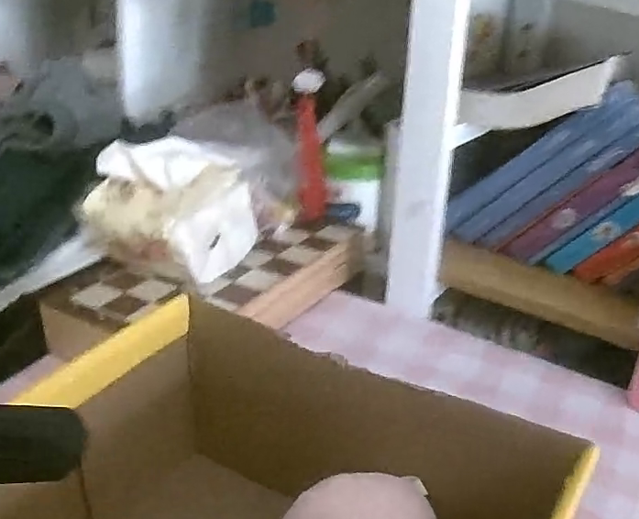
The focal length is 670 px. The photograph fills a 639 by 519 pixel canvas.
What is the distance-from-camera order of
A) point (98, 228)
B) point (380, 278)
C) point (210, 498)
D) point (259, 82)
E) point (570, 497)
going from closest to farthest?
point (570, 497) < point (210, 498) < point (98, 228) < point (380, 278) < point (259, 82)

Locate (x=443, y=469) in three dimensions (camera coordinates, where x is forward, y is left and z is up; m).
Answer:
(0.322, -0.061, -0.103)

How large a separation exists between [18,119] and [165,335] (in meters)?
0.40

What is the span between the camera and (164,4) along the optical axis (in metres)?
0.82

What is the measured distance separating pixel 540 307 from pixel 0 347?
45.7cm

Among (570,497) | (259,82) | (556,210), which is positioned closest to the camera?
(570,497)

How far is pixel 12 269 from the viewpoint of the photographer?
550mm

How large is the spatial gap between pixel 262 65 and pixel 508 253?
494 millimetres

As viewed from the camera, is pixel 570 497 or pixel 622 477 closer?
pixel 570 497

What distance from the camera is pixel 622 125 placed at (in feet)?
1.81

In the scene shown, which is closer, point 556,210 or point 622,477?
point 622,477

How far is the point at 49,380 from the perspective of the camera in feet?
1.00

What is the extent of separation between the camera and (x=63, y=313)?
507mm

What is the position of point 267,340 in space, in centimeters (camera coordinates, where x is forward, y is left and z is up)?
(36.1, 2.8, -4.3)

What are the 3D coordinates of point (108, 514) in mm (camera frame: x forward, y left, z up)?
(364, 124, -144)

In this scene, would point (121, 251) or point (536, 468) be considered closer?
point (536, 468)

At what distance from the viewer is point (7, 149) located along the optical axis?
0.64 m

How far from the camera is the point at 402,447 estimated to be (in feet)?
1.09

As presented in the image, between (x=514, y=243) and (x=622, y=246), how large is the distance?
0.10 m

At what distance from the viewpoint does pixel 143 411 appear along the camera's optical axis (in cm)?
37.2

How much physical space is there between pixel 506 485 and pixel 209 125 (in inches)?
20.27

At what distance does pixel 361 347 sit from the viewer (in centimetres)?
56.4

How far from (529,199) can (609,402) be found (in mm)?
205
